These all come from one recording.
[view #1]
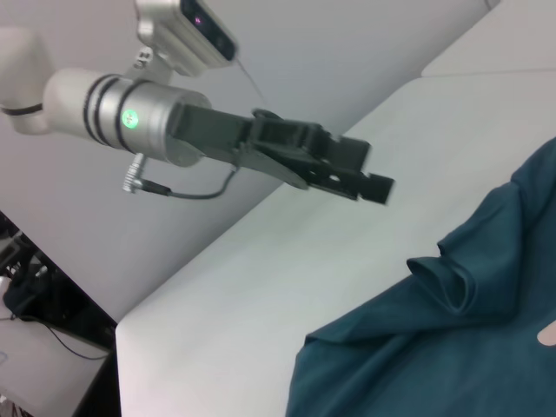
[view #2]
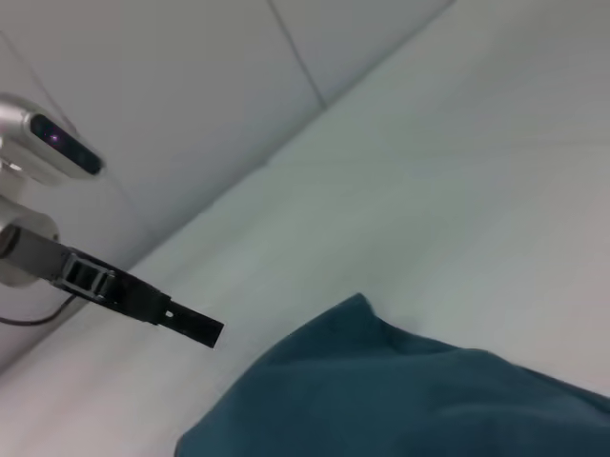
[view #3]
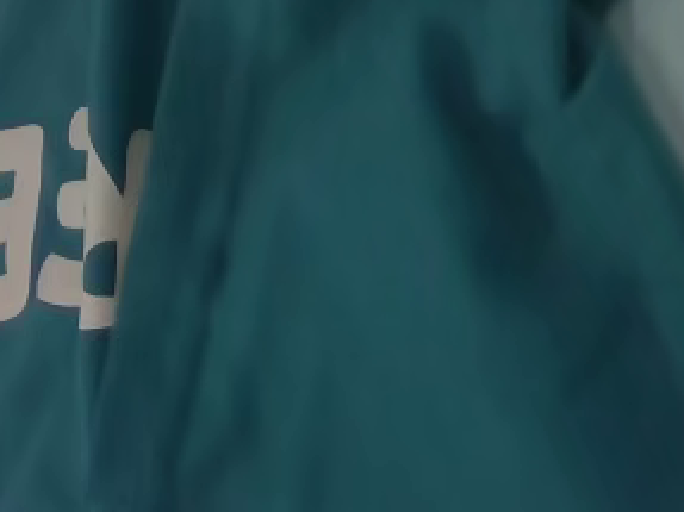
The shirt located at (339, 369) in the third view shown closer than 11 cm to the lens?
No
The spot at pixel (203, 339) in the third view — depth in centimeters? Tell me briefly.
31.3 cm from the camera.
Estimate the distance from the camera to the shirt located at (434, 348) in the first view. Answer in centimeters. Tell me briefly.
Looks like 35.2 cm.
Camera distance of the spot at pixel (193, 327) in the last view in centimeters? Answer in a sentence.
The camera is 31.4 cm from the spot at pixel (193, 327) in the last view.
